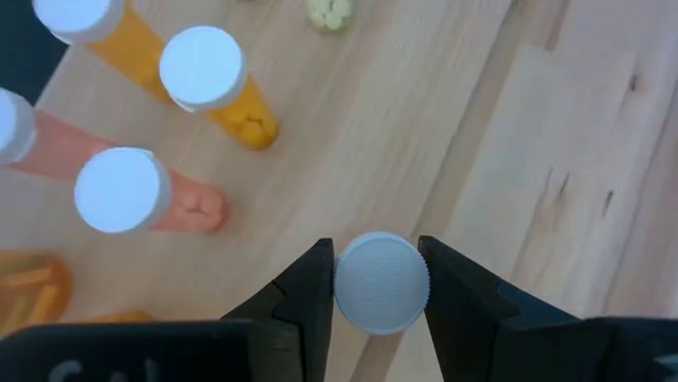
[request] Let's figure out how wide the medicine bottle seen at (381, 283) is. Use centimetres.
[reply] 2.5 cm.
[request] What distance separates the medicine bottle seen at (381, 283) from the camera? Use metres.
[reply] 0.090 m.
